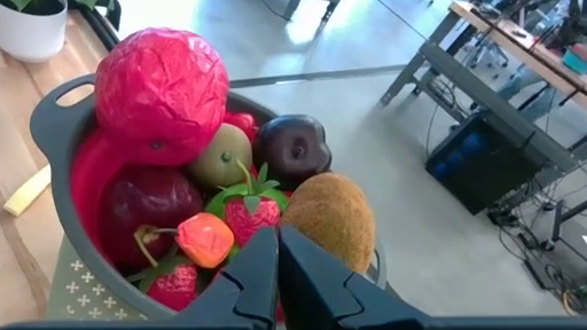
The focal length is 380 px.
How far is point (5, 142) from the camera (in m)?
0.443
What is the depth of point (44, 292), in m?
0.357
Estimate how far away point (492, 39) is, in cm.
231.5
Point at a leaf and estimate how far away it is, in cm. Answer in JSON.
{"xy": [252, 201], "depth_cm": 20.9}
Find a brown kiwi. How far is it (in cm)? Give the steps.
Location: (328, 212)
Edge pixels: (296, 189), (375, 240)
Apparent size = sqrt((375 - 296)^2 + (240 - 189)^2) = 94 px
Physical size ≈ 5.5 cm
Distance = focal length * physical size / apparent size = 380 * 5.5 / 94 = 22.2 cm
